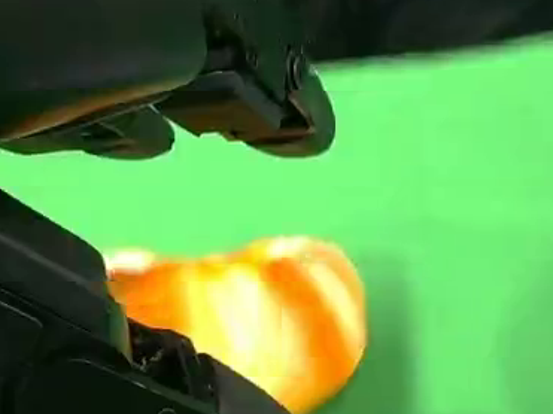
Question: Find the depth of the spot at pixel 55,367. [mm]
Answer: Around 81 millimetres

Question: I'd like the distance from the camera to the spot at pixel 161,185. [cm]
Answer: Around 33.6 centimetres

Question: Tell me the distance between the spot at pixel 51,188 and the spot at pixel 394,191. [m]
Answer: Around 0.217 metres

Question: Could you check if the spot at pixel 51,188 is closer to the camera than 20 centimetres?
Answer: No

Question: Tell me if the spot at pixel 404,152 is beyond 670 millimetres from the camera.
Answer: No

